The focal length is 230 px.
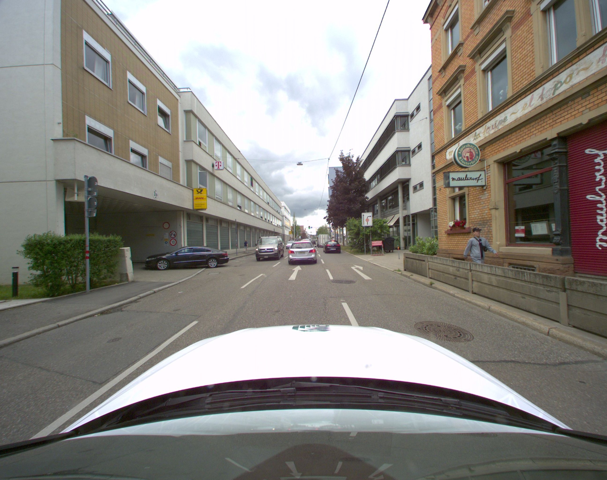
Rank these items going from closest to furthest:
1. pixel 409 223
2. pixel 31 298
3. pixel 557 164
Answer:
pixel 557 164 < pixel 31 298 < pixel 409 223

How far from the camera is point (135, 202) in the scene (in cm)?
1411

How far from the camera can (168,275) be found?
1112cm

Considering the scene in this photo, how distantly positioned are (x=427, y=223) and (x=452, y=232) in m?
14.9

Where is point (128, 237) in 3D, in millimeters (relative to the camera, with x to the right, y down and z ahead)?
(-14166, -118, 17914)

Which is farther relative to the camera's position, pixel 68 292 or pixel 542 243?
pixel 68 292

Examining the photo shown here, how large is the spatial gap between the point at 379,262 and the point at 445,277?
24.2 ft

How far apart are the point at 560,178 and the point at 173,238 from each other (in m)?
20.7

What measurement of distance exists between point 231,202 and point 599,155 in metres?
27.3

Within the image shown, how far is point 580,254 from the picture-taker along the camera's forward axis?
5.06 metres

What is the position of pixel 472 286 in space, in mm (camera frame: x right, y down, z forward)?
(4187, 1189, 5781)

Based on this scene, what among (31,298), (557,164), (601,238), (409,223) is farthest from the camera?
(409,223)

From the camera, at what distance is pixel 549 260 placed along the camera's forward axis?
17.9ft

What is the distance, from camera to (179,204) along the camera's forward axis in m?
16.1

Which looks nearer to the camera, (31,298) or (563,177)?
(563,177)

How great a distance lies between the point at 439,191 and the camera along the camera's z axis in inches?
400

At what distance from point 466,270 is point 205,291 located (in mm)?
7696

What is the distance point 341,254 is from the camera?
23147 mm

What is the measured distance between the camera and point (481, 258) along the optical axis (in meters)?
6.76

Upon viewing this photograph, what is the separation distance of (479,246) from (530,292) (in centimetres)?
270

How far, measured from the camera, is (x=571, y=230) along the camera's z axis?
5.21 meters

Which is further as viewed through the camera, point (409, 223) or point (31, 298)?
point (409, 223)

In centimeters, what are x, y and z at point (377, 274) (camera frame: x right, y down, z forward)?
(299, 152, 975)
